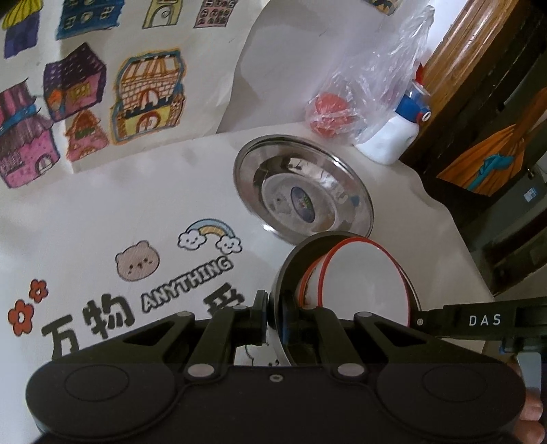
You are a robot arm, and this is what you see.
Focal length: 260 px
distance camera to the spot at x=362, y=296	163 mm
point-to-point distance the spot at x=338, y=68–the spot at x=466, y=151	590 mm
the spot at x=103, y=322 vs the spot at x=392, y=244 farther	the spot at x=392, y=244
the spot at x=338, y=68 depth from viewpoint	315 mm
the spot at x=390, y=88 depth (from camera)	279 mm
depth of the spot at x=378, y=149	390 mm
